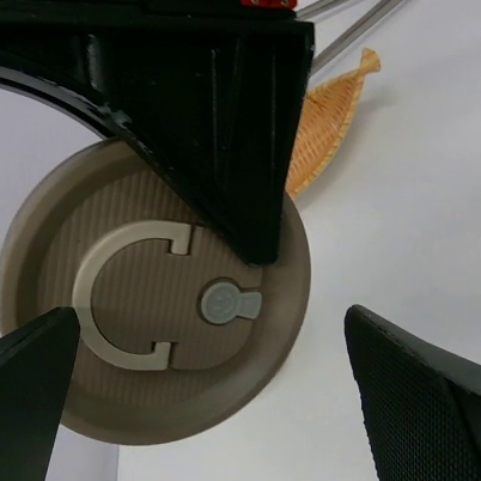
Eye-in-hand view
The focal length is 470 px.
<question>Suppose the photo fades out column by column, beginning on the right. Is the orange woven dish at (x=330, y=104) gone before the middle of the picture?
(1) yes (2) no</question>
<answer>(1) yes</answer>
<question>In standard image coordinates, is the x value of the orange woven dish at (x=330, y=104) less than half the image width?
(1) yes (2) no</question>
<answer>(2) no</answer>
